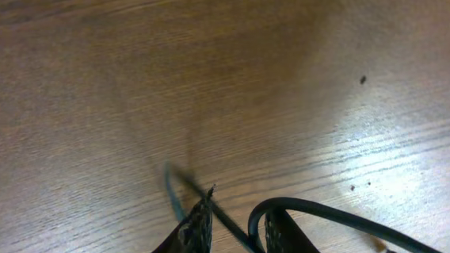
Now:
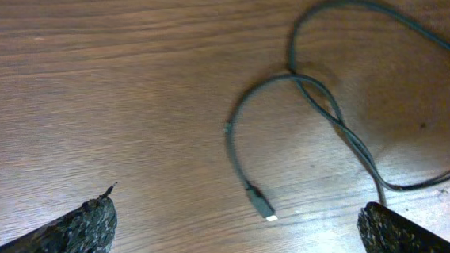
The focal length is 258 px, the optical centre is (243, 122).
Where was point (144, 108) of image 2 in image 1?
[16, 88]
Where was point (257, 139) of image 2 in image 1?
[157, 113]
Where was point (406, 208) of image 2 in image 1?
[369, 183]
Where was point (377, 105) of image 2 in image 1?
[298, 60]
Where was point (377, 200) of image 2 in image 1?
[328, 175]
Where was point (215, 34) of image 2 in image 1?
out of view
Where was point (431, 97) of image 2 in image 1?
[366, 43]
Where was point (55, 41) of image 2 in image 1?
out of view
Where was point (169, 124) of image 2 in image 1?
[50, 104]
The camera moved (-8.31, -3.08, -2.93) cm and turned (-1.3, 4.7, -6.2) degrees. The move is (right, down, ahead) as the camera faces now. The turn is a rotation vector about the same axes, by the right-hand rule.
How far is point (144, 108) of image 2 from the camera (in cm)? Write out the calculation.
Match in image 1: (16, 88)
Lens distortion: small
With the camera's turn undone = (16, 88) rotated by (1.3, -4.7, 6.2) degrees = (-20, 51)
Disparity in x = -20 - 144 = -164 px
Pixels from centre = -20 - 243 = -263 px
Depth = (focal length * move right - pixels from centre * move ahead) / disparity = (258 * (-8.31) - (-263) * (-2.93)) / (-164) = (-2143.98 - 770.59) / (-164) = -2914.57 / (-164) = 17.8 cm
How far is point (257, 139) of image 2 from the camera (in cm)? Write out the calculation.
Match in image 1: (157, 113)
Lens distortion: small
With the camera's turn undone = (157, 113) rotated by (1.3, -4.7, 6.2) degrees = (135, 96)
Disparity in x = 135 - 257 = -122 px
Pixels from centre = 135 - 243 = -108 px
Depth = (focal length * move right - pixels from centre * move ahead) / disparity = (258 * (-8.31) - (-108) * (-2.93)) / (-122) = (-2143.98 - 316.44) / (-122) = -2460.42 / (-122) = 20.2 cm
